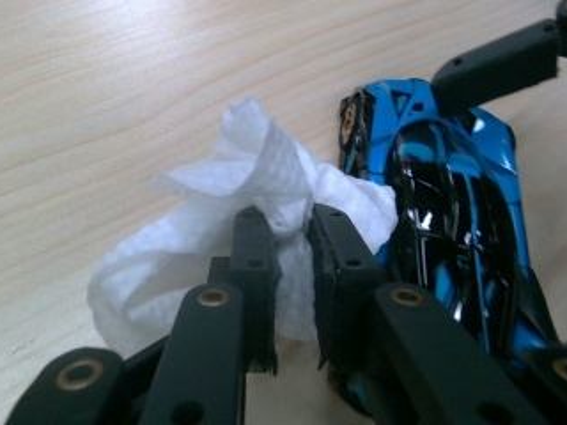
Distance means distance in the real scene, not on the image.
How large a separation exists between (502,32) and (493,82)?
0.400 ft

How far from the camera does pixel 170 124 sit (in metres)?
0.16

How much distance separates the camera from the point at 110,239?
0.433ft

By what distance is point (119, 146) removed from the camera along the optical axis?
0.488 ft

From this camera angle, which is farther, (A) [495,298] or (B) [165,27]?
(B) [165,27]

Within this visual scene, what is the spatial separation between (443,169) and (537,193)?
0.08 metres

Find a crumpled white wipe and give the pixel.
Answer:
(199, 234)

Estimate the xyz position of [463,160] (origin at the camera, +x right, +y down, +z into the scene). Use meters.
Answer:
(0.067, -0.020, 0.150)

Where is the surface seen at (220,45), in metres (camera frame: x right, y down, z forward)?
(-0.031, -0.081, 0.184)

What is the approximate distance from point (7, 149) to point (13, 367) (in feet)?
0.26

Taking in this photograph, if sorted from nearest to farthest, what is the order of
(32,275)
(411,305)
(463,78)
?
(411,305)
(32,275)
(463,78)

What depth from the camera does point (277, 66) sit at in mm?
186

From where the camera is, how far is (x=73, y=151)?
5.63 inches

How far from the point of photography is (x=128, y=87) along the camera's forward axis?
0.531ft

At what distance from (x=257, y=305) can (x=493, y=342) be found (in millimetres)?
82

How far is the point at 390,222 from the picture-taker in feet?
0.40

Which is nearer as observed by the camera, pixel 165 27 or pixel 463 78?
pixel 463 78

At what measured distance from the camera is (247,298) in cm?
7.2
